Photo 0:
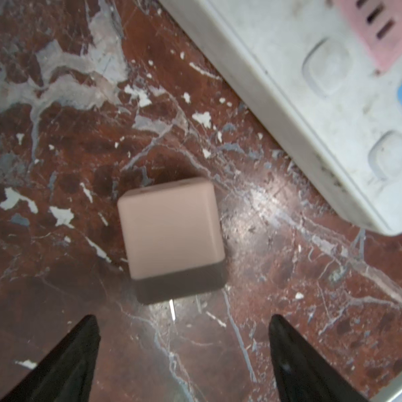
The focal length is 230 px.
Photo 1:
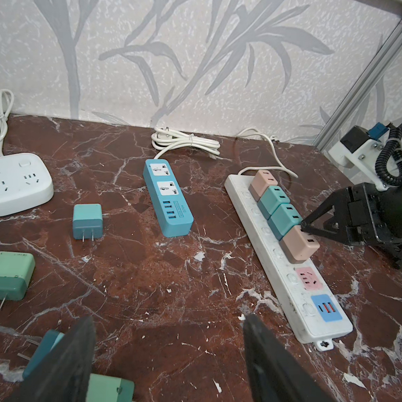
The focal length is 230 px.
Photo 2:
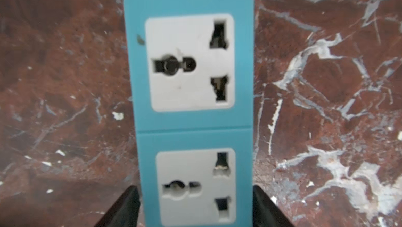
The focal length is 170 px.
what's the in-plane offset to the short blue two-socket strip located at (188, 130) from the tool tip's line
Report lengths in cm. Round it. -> left 0, then up 4
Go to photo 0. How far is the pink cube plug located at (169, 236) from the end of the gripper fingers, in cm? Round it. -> 4
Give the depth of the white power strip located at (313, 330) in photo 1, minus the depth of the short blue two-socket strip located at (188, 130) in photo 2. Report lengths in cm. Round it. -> 22
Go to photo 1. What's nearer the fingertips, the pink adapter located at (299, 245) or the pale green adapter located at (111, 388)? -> pale green adapter
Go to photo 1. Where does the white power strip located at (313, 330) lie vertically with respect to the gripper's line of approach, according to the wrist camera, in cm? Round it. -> down 19
